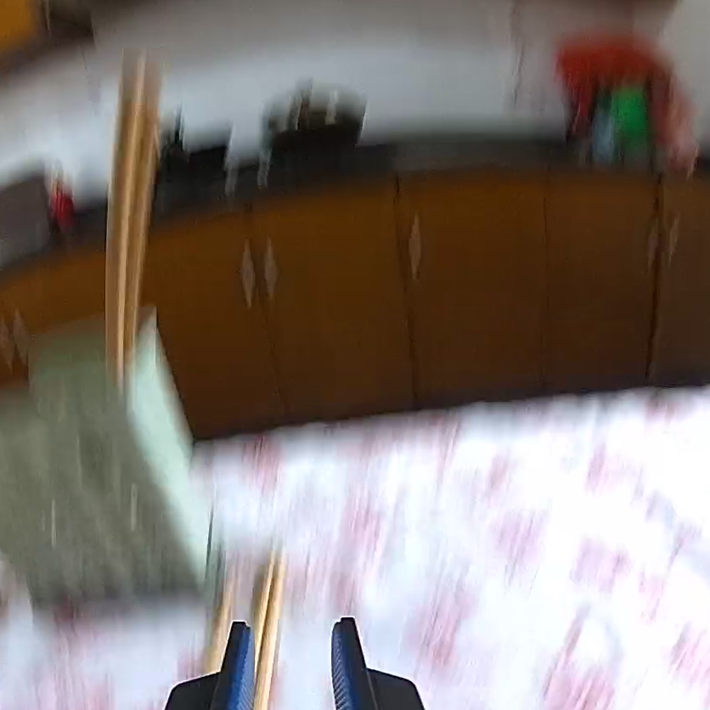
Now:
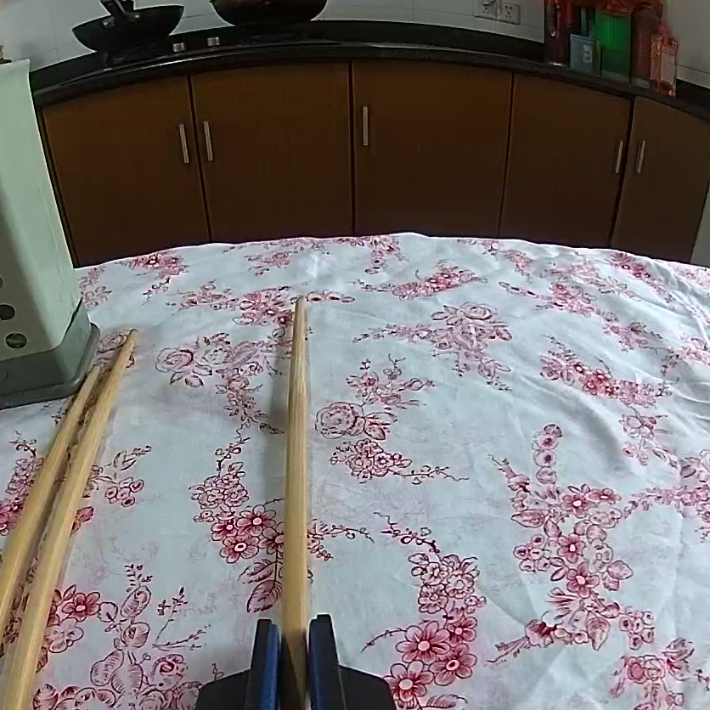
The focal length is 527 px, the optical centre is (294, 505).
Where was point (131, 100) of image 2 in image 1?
[193, 230]
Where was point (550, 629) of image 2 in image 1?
out of view
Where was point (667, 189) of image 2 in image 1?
[701, 264]
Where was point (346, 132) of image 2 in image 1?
[398, 251]
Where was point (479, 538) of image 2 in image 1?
out of view
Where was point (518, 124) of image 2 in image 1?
[556, 224]
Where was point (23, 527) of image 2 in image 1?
out of view
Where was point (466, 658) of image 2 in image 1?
out of view
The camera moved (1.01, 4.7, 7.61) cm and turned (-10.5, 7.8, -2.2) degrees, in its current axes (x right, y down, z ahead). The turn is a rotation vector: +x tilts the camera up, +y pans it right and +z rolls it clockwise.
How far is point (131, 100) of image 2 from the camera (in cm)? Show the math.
In image 1: (193, 230)
Lens distortion: too large to triangulate
Estimated depth ≈ 94.7 cm
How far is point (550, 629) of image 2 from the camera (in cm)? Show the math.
In image 1: out of view, so can't triangulate
Estimated depth ≈ 13.0 cm
